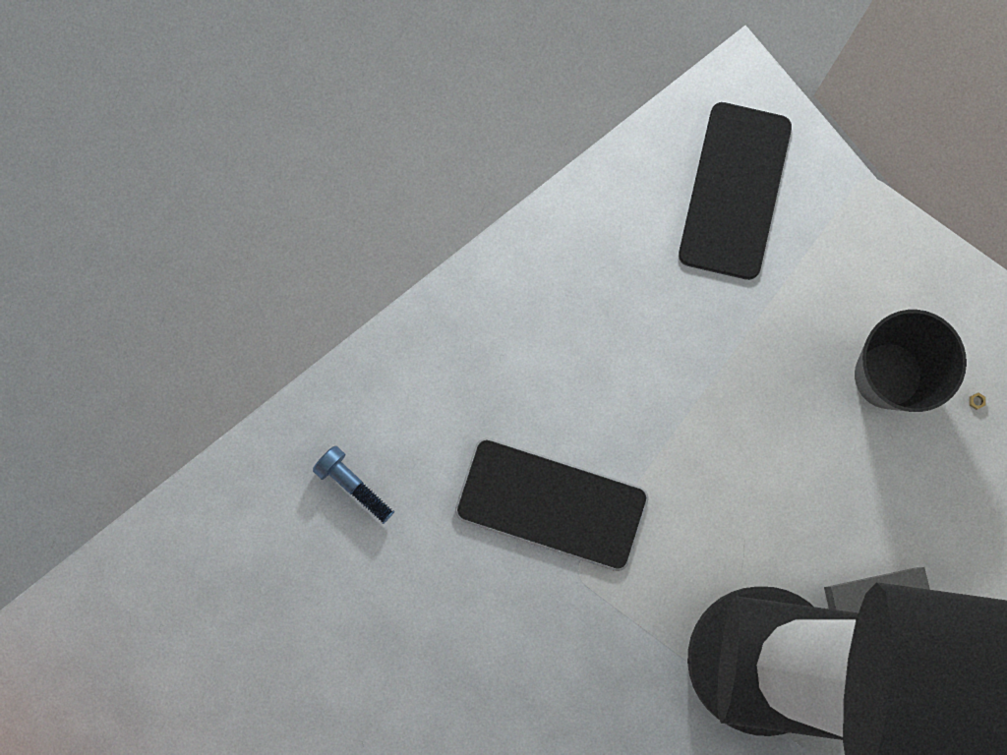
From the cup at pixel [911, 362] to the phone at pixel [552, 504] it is 0.34 meters.
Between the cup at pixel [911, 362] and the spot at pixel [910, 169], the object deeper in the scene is the spot at pixel [910, 169].
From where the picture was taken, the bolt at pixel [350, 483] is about 1.41 meters away.
